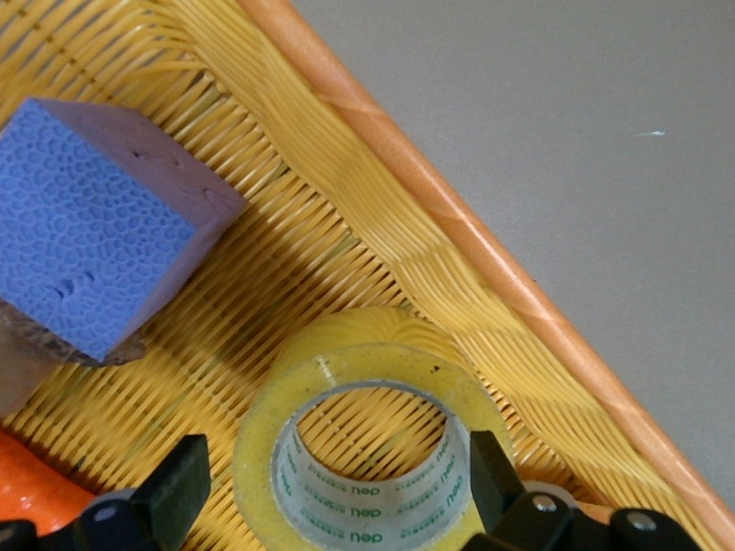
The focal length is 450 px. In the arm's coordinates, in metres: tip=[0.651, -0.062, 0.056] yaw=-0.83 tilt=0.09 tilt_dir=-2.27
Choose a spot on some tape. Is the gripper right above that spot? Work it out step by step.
Tape: at (368, 449)
Spot straight below the gripper: (345, 377)
Error right in the image ≈ 0.010 m
Error up in the image ≈ -0.039 m
Image right, in the arm's axes = (cos(yaw), sin(yaw)) = (cos(-0.83), sin(-0.83)) = (0.675, -0.738)
Image up, in the arm's axes = (-sin(yaw), cos(yaw)) = (0.738, 0.675)
Move = error right × image right + error up × image up = 0.010 × (0.675, -0.738) + (-0.039) × (0.738, 0.675) = (-0.022, -0.034) m
New position = tip + move = (0.651, -0.062) + (-0.022, -0.034) = (0.629, -0.096) m
Length of the move = √((-0.022)² + (-0.034)²) = 0.040 m
Lined up (within 0.02 m)? 0.040 ≥ 0.02, so no
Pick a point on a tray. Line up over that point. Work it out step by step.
Tray: at (379, 183)
Spot straight below the gripper: (345, 377)
Error right in the image ≈ 0.014 m
Error up in the image ≈ 0.093 m
Image right, in the arm's axes = (cos(yaw), sin(yaw)) = (cos(-0.83), sin(-0.83)) = (0.675, -0.738)
Image up, in the arm's axes = (-sin(yaw), cos(yaw)) = (0.738, 0.675)
Move = error right × image right + error up × image up = 0.014 × (0.675, -0.738) + 0.093 × (0.738, 0.675) = (0.078, 0.052) m
New position = tip + move = (0.651, -0.062) + (0.078, 0.052) = (0.729, -0.010) m
Length of the move = √(0.078² + 0.052²) = 0.094 m
Lined up to begin with (within 0.02 m)? 0.094 ≥ 0.02, so no
